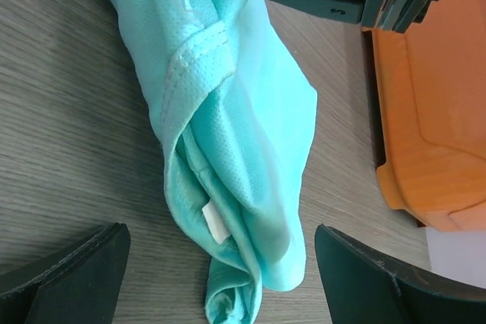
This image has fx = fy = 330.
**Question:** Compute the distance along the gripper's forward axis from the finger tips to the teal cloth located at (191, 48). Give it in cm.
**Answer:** Looks like 1.3 cm.

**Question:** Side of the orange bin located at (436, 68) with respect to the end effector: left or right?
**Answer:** Right, I think.

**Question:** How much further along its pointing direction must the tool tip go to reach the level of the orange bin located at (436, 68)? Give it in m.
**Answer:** Looks like 0.298 m.

